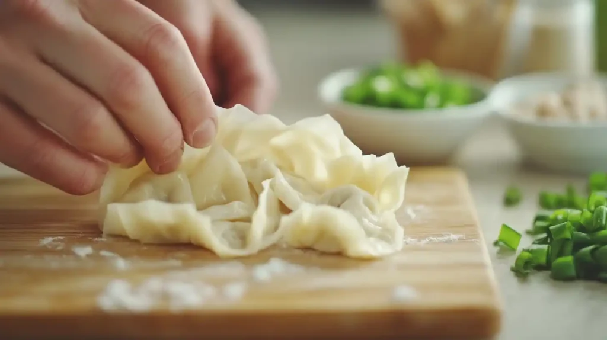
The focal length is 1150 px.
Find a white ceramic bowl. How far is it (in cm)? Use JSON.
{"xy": [403, 122], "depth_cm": 67.4}
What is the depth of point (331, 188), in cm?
55.4
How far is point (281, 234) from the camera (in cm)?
51.7
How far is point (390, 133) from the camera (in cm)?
67.8
